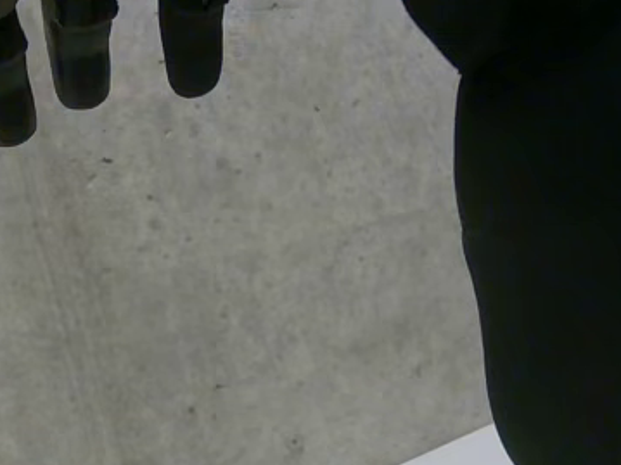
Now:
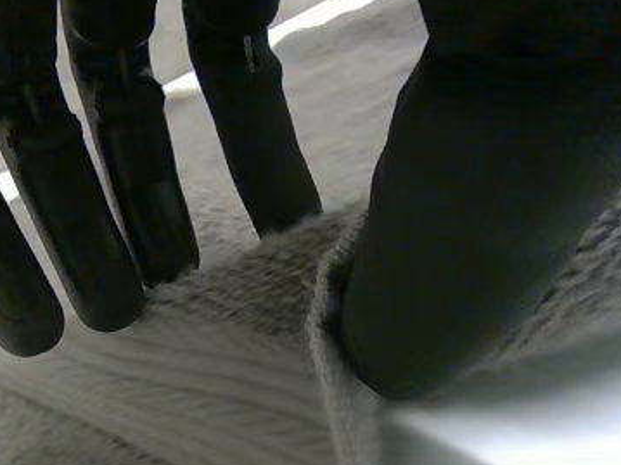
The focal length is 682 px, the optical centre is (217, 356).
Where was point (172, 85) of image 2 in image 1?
out of view
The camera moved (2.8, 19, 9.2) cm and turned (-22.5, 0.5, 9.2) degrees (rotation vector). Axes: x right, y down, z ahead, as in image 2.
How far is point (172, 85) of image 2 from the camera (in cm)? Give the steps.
In image 1: out of view, so can't triangulate
Estimated depth ~ 64.9 cm
